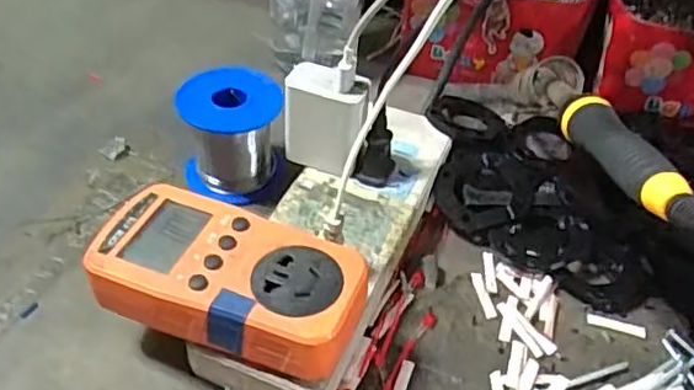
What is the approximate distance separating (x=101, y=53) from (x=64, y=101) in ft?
0.245

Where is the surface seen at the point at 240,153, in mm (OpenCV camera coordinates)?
(-71, -28, 461)

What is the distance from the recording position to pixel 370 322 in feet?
1.255

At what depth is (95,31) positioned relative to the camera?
0.626 m

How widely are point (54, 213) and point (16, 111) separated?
0.124 m

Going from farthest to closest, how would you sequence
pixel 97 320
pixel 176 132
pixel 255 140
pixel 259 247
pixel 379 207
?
pixel 176 132 → pixel 255 140 → pixel 379 207 → pixel 97 320 → pixel 259 247

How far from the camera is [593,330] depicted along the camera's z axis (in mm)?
399

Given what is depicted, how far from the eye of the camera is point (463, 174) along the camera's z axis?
0.465m

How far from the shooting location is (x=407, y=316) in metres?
0.392

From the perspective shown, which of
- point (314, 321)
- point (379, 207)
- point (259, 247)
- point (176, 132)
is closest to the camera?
point (314, 321)

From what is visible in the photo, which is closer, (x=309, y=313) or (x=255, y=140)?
(x=309, y=313)

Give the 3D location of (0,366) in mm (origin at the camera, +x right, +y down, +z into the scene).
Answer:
(-182, 90, 357)

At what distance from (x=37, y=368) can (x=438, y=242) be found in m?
0.246

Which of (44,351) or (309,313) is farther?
(44,351)

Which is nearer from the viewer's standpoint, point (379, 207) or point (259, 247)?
point (259, 247)

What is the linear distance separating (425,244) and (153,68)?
0.289 metres

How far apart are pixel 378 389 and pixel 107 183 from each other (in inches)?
9.46

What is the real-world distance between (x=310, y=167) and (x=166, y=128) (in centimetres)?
14.1

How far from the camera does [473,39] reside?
1.836ft

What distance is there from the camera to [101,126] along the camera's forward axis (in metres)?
0.515

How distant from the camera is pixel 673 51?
0.511 m

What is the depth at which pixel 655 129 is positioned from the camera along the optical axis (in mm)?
528

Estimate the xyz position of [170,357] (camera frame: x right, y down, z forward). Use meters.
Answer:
(-0.092, 0.085, 0.358)
